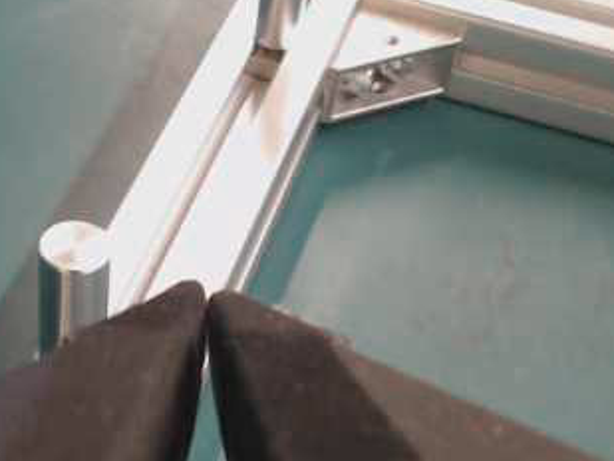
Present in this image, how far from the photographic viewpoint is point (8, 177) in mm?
327

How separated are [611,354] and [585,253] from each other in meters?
0.034

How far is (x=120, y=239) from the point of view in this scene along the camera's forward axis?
0.283m

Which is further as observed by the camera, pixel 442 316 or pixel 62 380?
pixel 442 316

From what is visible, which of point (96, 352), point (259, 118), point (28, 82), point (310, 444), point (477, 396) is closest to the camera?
point (310, 444)

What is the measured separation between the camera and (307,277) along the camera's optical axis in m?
0.316

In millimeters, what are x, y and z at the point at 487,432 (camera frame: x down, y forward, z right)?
(14, 92, 13)

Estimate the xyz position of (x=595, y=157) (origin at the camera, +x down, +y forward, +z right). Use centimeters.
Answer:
(-2.0, 36.4, 8.0)

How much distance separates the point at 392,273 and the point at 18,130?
10.9 centimetres

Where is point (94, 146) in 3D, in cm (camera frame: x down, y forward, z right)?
(-2.3, 34.1, -5.8)

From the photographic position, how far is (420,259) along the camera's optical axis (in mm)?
326

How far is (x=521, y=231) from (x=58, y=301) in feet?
0.548

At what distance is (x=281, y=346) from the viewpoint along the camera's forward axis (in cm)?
11.7

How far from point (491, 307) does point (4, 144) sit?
0.442ft

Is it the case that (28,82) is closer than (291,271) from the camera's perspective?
No

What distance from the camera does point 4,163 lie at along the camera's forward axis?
331mm

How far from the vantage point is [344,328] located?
30.5 centimetres

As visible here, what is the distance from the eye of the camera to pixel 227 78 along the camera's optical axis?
0.332 metres

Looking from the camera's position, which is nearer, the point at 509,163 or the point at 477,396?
the point at 477,396

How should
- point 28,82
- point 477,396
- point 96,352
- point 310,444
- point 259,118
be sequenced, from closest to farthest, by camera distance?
point 310,444, point 96,352, point 477,396, point 259,118, point 28,82

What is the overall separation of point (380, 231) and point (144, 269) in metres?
0.074

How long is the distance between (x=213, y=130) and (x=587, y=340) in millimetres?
105

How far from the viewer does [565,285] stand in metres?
0.326
